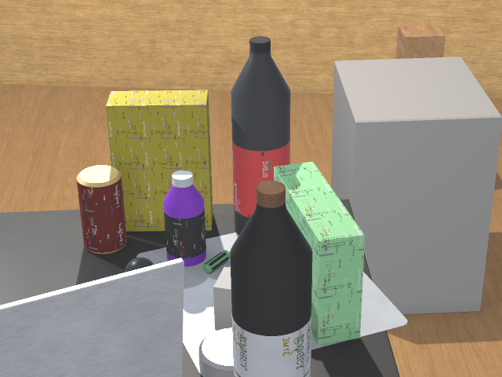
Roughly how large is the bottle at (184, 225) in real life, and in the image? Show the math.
True span ≈ 14.5 cm
Edge pixels: (182, 170), (186, 266)
Apparent span = √((186 − 182)² + (266 − 170)²) = 96 px
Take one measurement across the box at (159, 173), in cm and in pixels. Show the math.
True span ≈ 22.2 cm
Edge pixels: (156, 90), (162, 230)
Apparent span = √((162 − 156)² + (230 − 90)²) = 140 px
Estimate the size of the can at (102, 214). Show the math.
True span ≈ 13.3 cm
Edge pixels: (97, 166), (107, 253)
Apparent span = √((107 − 97)² + (253 − 166)²) = 88 px
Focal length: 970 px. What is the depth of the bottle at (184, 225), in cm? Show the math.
Distance = focal length × true span ÷ apparent span = 970 × 14.5 ÷ 96 = 146.5 cm
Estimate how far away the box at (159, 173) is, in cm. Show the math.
Distance = focal length × true span ÷ apparent span = 970 × 22.2 ÷ 140 = 153.8 cm
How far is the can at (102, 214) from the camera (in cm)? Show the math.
Distance = focal length × true span ÷ apparent span = 970 × 13.3 ÷ 88 = 146.6 cm
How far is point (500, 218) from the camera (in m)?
3.41
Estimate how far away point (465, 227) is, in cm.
277.7
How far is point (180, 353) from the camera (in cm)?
113.9
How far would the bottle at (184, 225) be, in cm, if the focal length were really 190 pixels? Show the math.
Distance = focal length × true span ÷ apparent span = 190 × 14.5 ÷ 96 = 28.7 cm
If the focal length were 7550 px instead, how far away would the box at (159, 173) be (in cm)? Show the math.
Distance = focal length × true span ÷ apparent span = 7550 × 22.2 ÷ 140 = 1197.2 cm
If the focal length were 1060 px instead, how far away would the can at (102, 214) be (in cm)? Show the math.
Distance = focal length × true span ÷ apparent span = 1060 × 13.3 ÷ 88 = 160.2 cm
